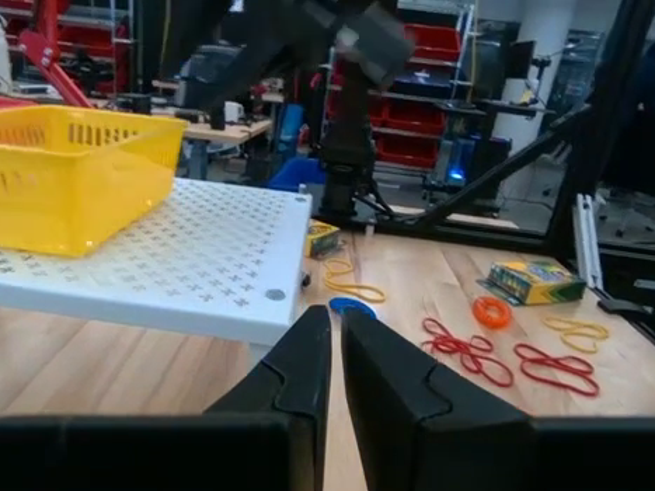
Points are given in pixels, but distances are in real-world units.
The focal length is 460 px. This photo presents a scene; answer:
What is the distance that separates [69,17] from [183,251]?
4.149 metres

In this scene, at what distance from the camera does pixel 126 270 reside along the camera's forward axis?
225 millimetres

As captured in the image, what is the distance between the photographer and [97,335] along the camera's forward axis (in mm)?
392

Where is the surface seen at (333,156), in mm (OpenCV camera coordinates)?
(7, -136, 698)

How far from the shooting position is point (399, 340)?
0.279 feet

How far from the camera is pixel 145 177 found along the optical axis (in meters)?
0.285

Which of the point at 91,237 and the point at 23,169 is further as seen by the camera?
the point at 91,237

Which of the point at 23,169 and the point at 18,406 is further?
the point at 18,406

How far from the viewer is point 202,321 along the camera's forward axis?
0.655 ft

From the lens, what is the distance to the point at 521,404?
39.3cm

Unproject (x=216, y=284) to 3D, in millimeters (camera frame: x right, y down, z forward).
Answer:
(-56, 19, 225)

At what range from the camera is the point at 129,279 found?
0.216 metres

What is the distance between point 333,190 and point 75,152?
45.4cm

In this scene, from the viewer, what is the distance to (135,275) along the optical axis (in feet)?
0.727

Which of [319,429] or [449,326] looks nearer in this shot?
[319,429]

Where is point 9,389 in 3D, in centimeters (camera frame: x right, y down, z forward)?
(-23.6, 10.7, 31.6)

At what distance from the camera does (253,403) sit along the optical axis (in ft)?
0.201

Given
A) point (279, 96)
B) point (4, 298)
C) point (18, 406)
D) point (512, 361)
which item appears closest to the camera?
point (4, 298)

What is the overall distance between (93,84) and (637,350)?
9.658 feet

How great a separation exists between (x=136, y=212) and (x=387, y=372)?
25.8cm

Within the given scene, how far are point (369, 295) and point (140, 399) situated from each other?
294 millimetres

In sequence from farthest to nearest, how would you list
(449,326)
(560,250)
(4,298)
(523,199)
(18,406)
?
(523,199), (560,250), (449,326), (18,406), (4,298)

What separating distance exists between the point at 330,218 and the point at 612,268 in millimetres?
466
